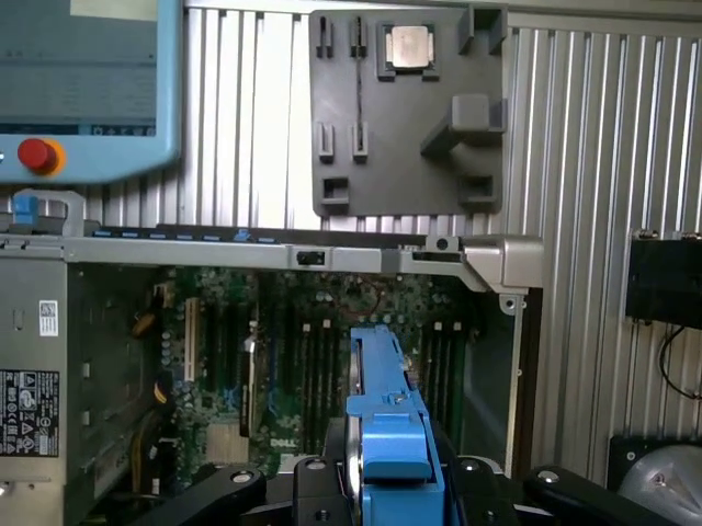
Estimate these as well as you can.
What's the depth of the red button located at (36, 156) in this frame?
Answer:
40.1 centimetres
Tell me the distance from the viewpoint to the green motherboard located at (296, 372).
Answer:
46.1 centimetres
Does the spot at (624, 392) fall at a range of less than 24 centimetres from the camera?
Answer:
no
